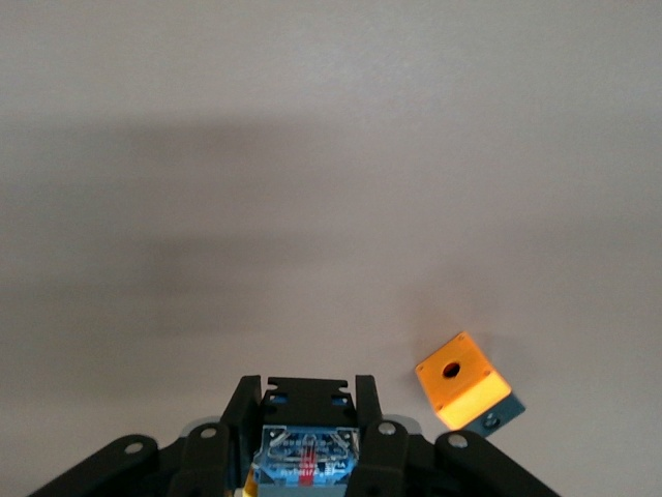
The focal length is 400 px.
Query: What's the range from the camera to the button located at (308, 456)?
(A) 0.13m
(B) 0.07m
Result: A
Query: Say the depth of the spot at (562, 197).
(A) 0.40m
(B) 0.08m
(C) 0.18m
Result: A
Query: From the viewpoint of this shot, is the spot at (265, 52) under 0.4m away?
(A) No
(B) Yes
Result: B
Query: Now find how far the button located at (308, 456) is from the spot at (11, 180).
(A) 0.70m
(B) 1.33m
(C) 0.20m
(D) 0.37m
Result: D
